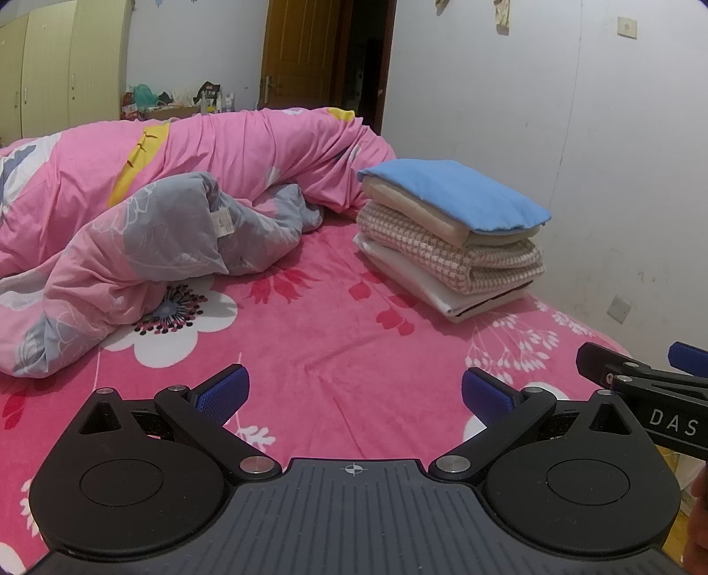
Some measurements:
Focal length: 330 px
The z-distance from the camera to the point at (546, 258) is one hundred twenty-one centimetres.
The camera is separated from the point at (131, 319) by forty centimetres.
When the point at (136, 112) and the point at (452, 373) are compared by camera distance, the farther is the point at (136, 112).
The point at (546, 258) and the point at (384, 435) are one hundred twenty centimetres apart.
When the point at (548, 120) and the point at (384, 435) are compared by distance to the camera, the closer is the point at (384, 435).
